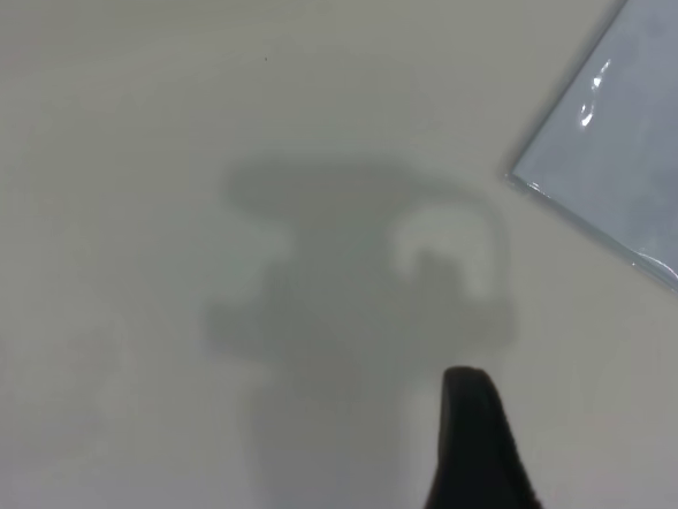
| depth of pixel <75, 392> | 39.5 cm. |
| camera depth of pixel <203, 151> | 39.2 cm. |
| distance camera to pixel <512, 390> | 38.4 cm. |
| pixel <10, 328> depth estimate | 39.7 cm. |
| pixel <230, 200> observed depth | 39.1 cm. |
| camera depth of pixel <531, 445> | 38.3 cm. |
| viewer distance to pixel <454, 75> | 38.7 cm. |
